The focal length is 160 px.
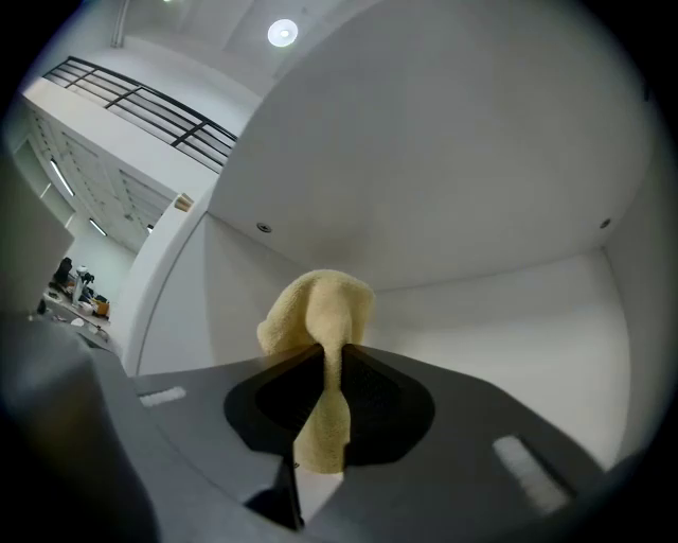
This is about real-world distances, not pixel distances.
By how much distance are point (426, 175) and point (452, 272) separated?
0.410ft

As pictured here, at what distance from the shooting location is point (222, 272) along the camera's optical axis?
134mm

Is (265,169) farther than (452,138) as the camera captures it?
Yes

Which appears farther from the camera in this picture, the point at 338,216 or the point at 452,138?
the point at 338,216

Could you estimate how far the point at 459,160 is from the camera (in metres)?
0.061

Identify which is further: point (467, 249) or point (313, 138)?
point (467, 249)

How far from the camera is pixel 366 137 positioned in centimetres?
6.3

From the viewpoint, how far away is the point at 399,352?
0.185m

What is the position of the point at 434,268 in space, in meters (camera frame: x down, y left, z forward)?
(0.001, -0.104, 0.156)

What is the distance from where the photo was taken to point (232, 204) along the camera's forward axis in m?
0.114

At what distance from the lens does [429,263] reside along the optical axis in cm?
14.9

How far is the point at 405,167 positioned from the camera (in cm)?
7.3

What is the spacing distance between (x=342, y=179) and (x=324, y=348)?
4.21 inches

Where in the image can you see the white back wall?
(477, 180)

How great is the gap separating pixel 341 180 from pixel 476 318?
0.196 meters

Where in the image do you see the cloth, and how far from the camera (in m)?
(318,308), 0.110 m

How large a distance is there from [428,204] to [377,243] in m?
0.054

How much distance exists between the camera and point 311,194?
10.0 cm

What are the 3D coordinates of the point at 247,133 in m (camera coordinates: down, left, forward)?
(-0.073, 0.049, 0.064)
